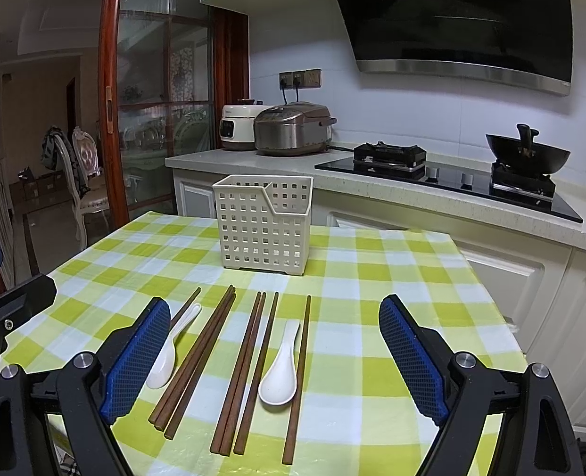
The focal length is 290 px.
distance camera the wooden sliding door near (160, 78)
[A] 2.2 metres
[B] 1.2 metres
[C] 4.0 metres
Answer: B
Find the real distance, not the image one, between the wooden sliding door near (160, 78) and the point at (376, 122).
[A] 1.1 metres
[B] 0.7 metres
Answer: A
Give an estimate of the distance between the point at (59, 120) and the point at (89, 171).
[A] 1.8 metres
[B] 2.6 metres
[C] 3.6 metres
[D] 5.1 metres
Answer: B
Camera distance of the point at (376, 122)?
[A] 1.2 metres
[B] 0.7 metres
Answer: A
How far does the camera sit from the point at (59, 120)?
[A] 3.7 metres
[B] 6.7 metres
[C] 12.4 metres
Answer: A
